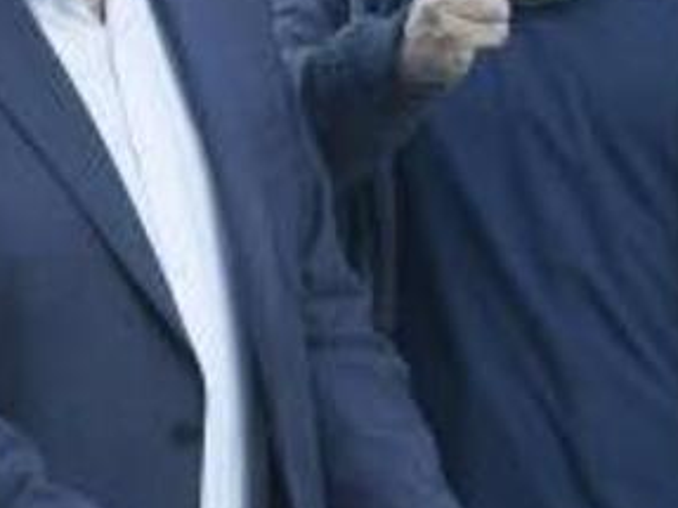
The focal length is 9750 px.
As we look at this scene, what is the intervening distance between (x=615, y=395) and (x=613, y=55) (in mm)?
333

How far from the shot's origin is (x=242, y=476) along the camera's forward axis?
28.5ft

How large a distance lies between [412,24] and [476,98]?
0.60 m

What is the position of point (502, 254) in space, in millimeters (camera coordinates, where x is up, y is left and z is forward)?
(0, -159, 9522)

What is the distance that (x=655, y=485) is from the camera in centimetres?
955

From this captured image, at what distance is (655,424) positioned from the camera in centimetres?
953

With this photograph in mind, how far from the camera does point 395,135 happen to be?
9.22 meters

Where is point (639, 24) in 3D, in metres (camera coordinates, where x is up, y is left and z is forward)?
(0.22, -0.29, 9.57)

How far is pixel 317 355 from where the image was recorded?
8917mm

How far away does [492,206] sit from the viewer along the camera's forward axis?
9537 mm

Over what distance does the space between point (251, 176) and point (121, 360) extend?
301mm

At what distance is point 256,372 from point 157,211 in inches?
7.3

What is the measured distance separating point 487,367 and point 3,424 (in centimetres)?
135

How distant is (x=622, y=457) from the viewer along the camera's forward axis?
375 inches

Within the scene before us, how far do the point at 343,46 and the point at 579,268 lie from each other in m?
0.40

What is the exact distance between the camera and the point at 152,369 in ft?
27.8

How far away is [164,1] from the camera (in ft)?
28.9

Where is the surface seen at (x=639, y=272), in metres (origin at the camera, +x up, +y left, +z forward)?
(-0.02, -0.29, 9.49)
